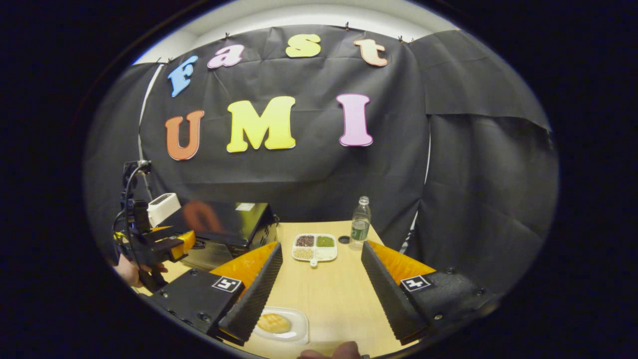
Prompt: I'd like the distance from the camera to point (x=399, y=132).
Response: 72.8 cm

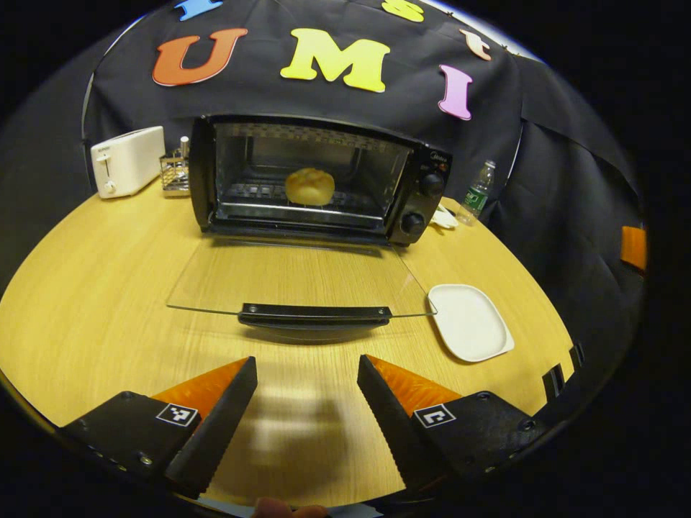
Prompt: I'd like the distance from the camera to the black electric oven at (x=421, y=203).
Response: 31.7 cm

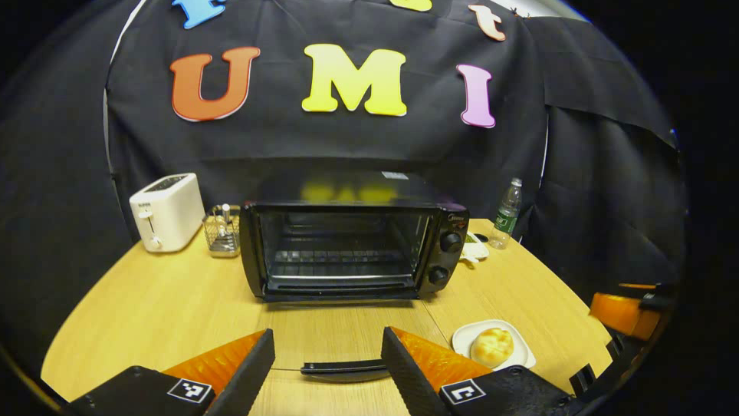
Prompt: I'd like the distance from the camera to point (x=193, y=149).
Response: 62.0 cm

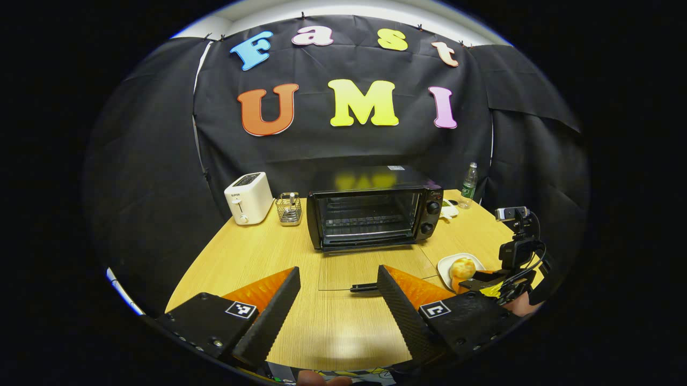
Prompt: I'd like the distance from the camera to point (x=456, y=168).
Response: 85.8 cm

